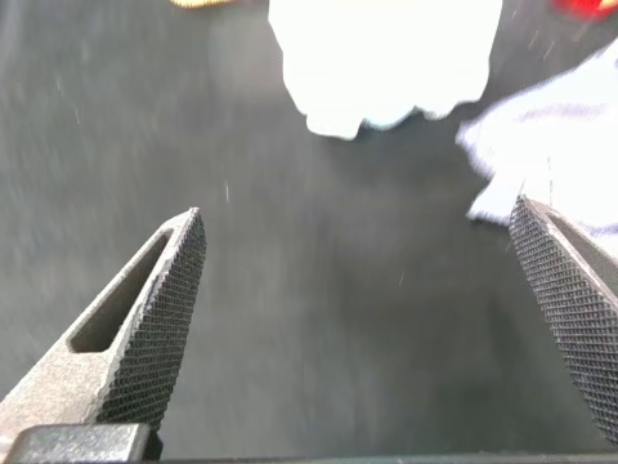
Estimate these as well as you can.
### Compute the depth of pixel column 200, row 285 in camera coordinates. Give it in metres. No need to be exact. Leave out the unit.
0.27

### Next: pixel column 444, row 306 or pixel column 0, row 150, which is closer to the camera?
pixel column 444, row 306

### What's the distance from my viewpoint to the pouf seen at column 384, row 58 in metres? No need to be exact. Leave out the unit.
0.23

